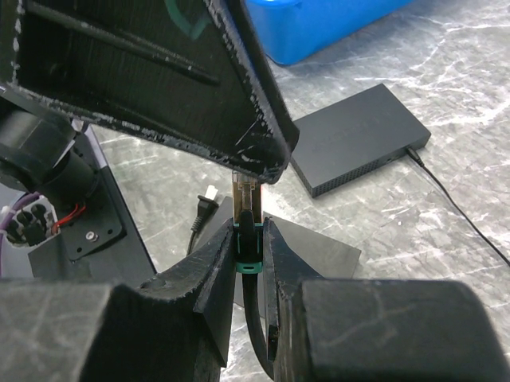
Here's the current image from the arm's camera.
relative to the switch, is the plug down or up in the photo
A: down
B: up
A
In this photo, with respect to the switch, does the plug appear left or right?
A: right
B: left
B
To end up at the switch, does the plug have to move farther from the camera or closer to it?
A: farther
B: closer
A
